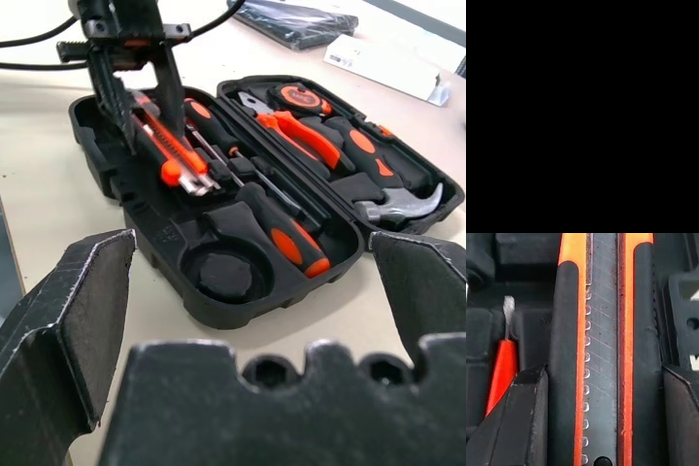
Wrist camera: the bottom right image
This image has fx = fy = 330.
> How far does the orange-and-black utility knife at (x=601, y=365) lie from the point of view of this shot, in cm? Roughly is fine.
10 centimeters.
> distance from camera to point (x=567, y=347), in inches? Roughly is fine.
4 inches.
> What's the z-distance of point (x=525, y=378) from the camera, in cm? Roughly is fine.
9 centimeters.
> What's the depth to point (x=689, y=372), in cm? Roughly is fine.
9 centimeters.
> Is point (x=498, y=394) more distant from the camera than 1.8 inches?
Yes.
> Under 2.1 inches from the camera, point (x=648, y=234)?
No.
